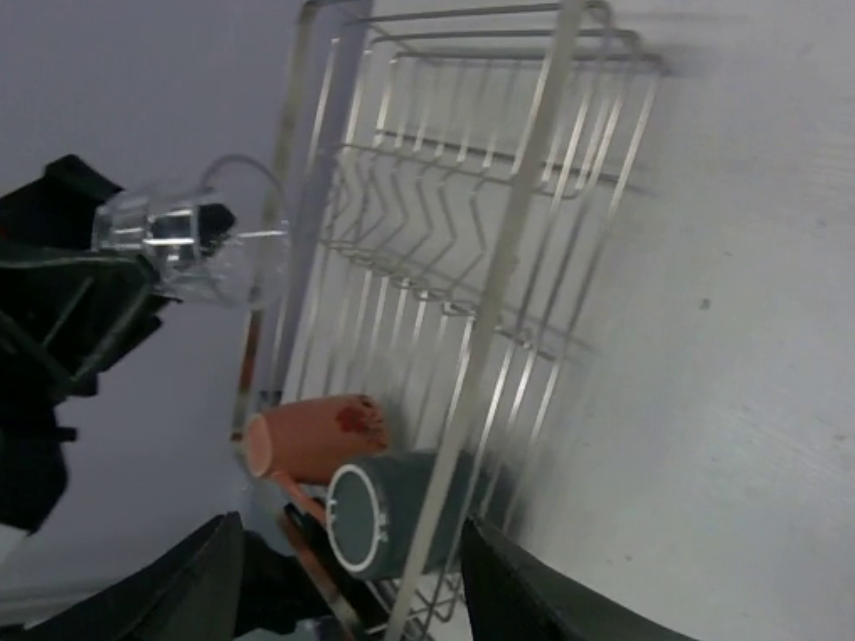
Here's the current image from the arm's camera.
What's the sideways correction so the jaws line up with the mug handle? I need it in cm. Tell me briefly.
3.9 centimetres left or so.
Horizontal alignment with the rack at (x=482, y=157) requires moving which way, left or right? Tell me briefly.
Confirmed: right.
Along the approach axis only, how far from the fingertips to the mug handle? I need it in cm. Tell me briefly.
Approximately 20.6 centimetres.
